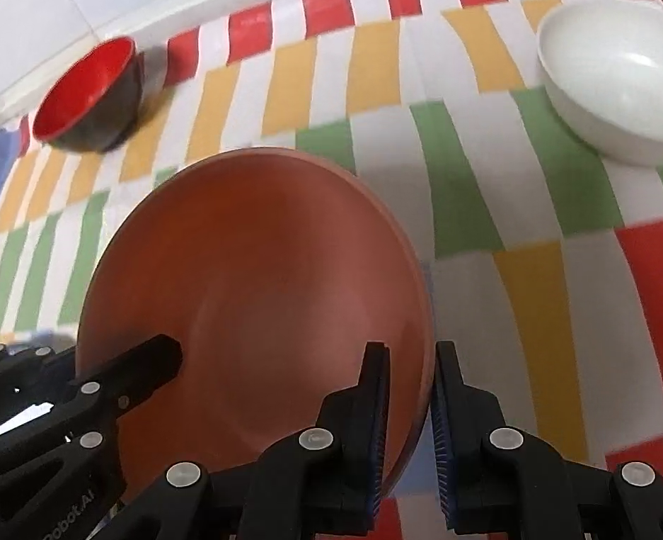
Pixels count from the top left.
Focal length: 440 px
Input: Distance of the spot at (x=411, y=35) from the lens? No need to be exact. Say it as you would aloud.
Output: Twenty-eight centimetres
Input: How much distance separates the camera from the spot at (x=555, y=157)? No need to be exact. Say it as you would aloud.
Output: Twenty-one centimetres
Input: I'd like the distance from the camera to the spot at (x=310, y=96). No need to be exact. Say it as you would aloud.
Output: Twenty-eight centimetres
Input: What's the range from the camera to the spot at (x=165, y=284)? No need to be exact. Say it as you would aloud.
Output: Fifteen centimetres
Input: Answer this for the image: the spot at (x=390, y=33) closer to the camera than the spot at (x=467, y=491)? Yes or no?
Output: No
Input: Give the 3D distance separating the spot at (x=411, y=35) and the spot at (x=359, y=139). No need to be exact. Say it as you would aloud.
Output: Ten centimetres
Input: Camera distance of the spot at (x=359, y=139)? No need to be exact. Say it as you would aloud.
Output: Twenty-five centimetres
